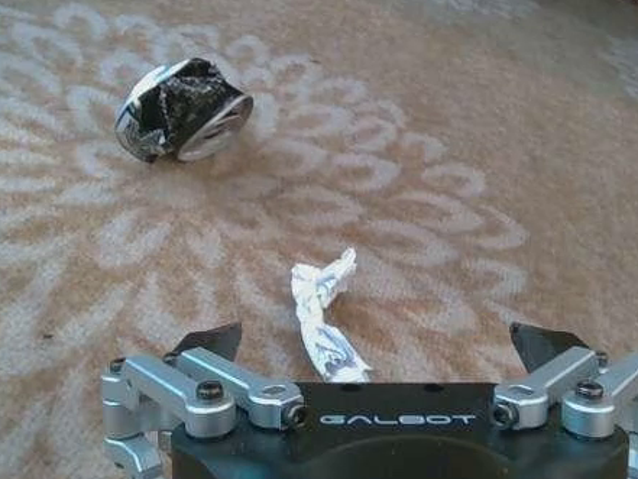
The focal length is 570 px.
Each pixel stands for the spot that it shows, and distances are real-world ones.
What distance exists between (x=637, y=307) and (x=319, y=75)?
295mm

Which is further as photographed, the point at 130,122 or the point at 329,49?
the point at 329,49

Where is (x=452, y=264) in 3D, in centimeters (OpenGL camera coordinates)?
(8.0, -1.5, -33.8)

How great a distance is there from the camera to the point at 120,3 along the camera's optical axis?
46.8cm

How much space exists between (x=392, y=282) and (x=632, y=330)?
0.510 ft

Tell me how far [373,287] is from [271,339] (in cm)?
6.9

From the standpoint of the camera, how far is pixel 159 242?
0.292 metres

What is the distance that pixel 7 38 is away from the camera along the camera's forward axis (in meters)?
0.388

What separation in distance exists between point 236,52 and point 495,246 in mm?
259

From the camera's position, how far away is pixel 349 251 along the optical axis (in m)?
0.300

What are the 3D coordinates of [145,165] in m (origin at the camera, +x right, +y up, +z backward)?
(-0.100, 0.043, -0.331)

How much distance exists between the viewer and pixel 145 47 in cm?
42.8

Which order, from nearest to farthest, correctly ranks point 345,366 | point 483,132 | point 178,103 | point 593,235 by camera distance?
point 345,366 < point 178,103 < point 593,235 < point 483,132

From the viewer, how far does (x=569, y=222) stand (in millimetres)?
407

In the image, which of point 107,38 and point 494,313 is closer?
point 494,313

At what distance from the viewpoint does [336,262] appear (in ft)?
0.974

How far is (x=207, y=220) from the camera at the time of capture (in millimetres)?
312

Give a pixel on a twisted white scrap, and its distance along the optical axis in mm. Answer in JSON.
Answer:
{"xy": [332, 346], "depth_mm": 251}
